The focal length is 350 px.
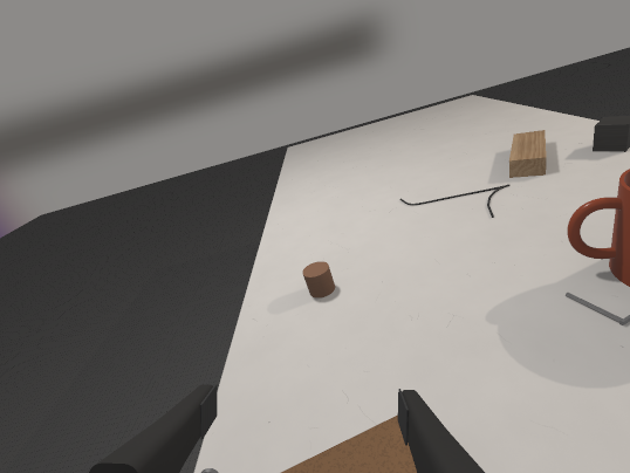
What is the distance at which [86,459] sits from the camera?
3.536ft

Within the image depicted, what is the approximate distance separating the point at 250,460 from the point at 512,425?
0.187 metres

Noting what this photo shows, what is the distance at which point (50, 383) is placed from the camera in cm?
147.6

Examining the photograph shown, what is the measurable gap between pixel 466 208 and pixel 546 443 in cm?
34.7

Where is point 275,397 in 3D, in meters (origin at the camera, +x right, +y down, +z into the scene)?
(-0.034, 0.141, 0.304)

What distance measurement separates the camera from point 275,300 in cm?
43.7

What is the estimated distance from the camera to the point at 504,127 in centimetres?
79.5

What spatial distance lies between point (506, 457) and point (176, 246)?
2.522 meters

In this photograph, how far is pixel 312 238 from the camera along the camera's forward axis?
56.4 cm

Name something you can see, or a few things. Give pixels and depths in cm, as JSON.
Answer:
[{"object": "cube", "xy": [615, 134], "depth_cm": 52.1}, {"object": "hex key", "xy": [604, 312], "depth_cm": 27.8}, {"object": "block", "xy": [528, 155], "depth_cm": 54.2}, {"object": "cap", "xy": [319, 279], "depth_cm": 40.3}]

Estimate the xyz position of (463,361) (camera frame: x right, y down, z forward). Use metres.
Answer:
(0.121, 0.103, 0.281)

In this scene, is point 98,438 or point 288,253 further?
point 98,438

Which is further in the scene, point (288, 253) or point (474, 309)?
point (288, 253)

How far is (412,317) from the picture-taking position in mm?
341

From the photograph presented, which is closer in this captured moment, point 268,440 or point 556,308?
point 268,440

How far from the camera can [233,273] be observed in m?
1.882

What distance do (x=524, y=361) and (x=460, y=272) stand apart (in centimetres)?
13.0

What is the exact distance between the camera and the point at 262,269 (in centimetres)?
51.7
